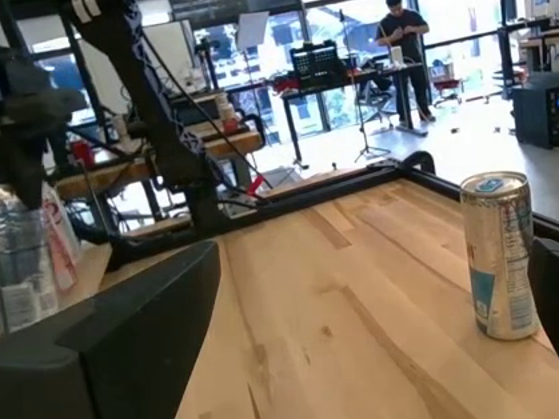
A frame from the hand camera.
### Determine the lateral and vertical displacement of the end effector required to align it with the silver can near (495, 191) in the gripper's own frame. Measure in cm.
Move the gripper 10.4cm to the right and 5.7cm down.

